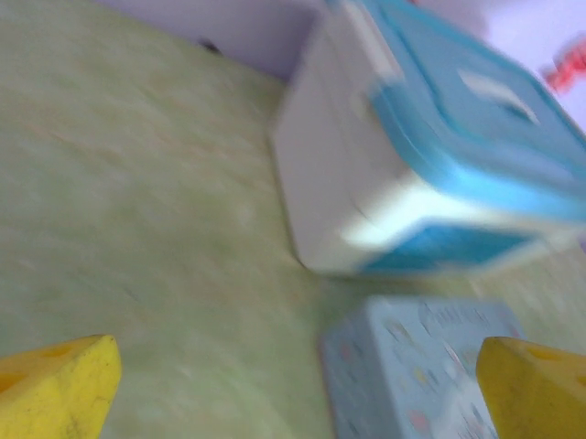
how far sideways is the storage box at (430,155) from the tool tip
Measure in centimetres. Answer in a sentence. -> Seen from the wrist camera, the storage box at (430,155) is offset from the fingertips by 7.2 cm to the right.
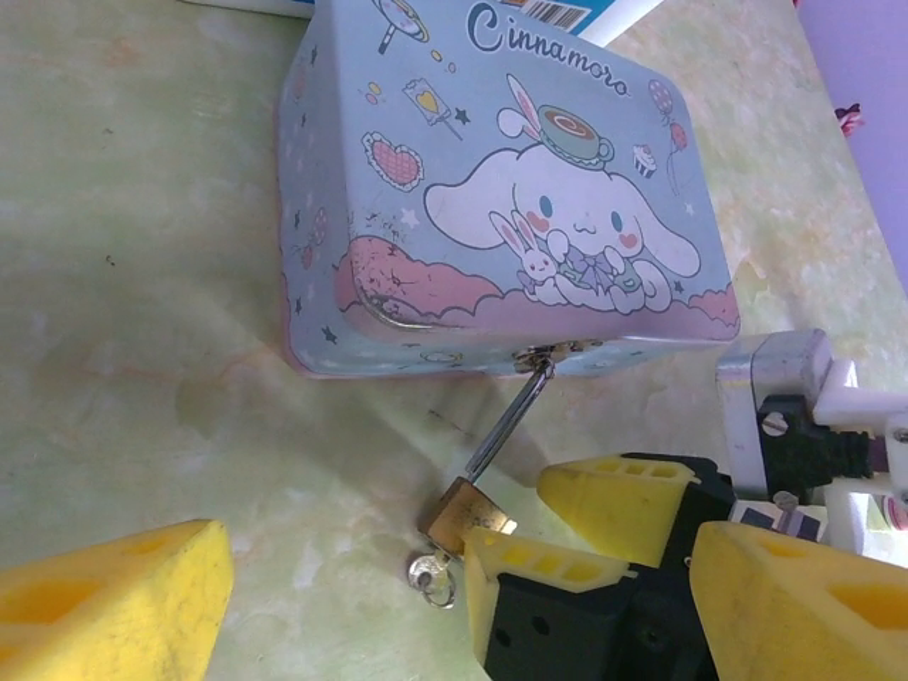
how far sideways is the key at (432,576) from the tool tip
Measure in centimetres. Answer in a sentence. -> Seen from the wrist camera, the key at (432,576) is offset from the fingertips by 1.1 cm to the left.
